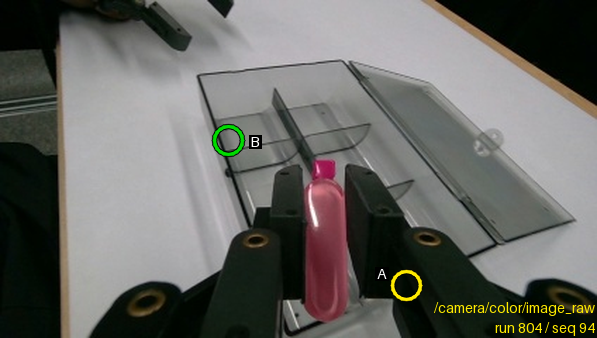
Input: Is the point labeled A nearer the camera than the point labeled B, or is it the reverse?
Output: The point labeled A
